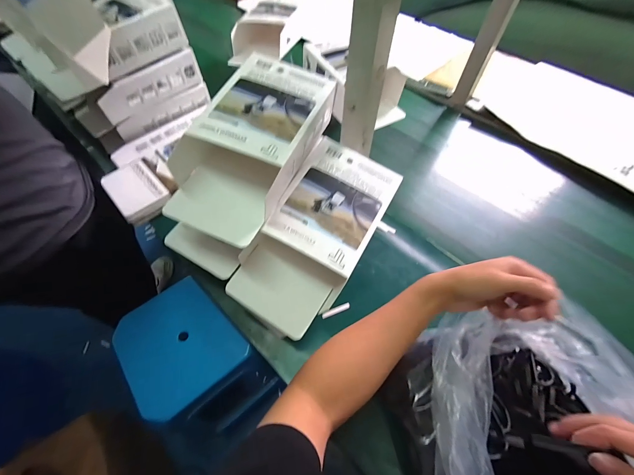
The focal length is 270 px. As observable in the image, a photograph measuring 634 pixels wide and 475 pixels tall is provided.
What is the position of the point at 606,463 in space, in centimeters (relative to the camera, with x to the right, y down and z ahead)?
(24.7, 19.3, 23.4)

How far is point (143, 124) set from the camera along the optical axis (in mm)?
606

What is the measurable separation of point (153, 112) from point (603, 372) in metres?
0.843

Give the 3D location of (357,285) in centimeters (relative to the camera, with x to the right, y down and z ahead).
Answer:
(6.8, 8.0, 45.5)

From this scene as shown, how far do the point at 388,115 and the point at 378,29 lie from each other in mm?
310

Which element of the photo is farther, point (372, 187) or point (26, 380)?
point (26, 380)

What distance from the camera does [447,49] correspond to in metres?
0.911

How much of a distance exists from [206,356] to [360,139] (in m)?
0.616

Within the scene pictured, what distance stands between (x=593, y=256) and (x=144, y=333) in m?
0.961

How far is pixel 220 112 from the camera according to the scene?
342mm

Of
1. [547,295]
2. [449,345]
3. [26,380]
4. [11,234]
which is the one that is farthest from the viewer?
[26,380]

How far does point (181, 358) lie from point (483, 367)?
647 millimetres

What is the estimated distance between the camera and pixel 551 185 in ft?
1.950

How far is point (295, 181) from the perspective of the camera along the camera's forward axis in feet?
1.229

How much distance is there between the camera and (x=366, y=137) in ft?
1.391

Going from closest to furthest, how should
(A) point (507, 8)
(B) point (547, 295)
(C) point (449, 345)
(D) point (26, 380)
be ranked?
(B) point (547, 295), (C) point (449, 345), (A) point (507, 8), (D) point (26, 380)

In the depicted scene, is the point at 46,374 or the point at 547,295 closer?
the point at 547,295

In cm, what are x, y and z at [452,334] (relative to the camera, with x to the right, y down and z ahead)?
(17.4, 12.5, 35.1)

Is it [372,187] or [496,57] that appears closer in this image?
[372,187]

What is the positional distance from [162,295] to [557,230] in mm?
893

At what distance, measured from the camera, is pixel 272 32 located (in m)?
0.782

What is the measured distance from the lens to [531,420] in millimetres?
304

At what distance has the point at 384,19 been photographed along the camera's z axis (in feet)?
0.970
